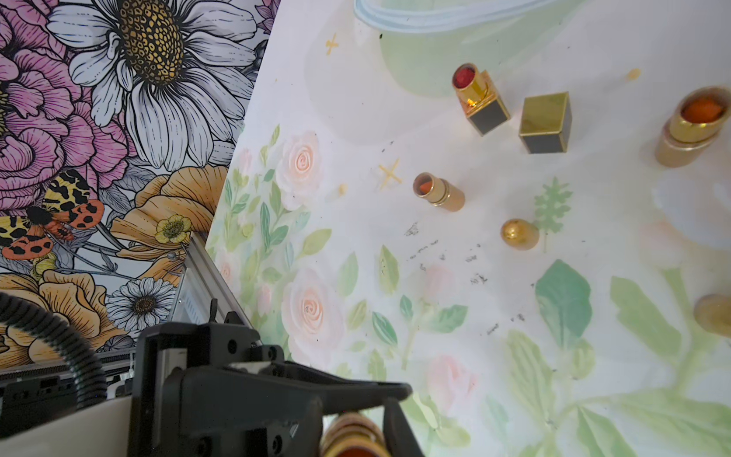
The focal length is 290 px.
Question: Point column 572, row 443 or point column 14, row 57: which one is nearer the camera?
Answer: point column 572, row 443

Question: depth from camera for point column 565, row 166
Answer: approximately 21.2 cm

Question: Which one is deeper in the image, point column 621, row 375 or point column 498, row 188?
Answer: point column 498, row 188

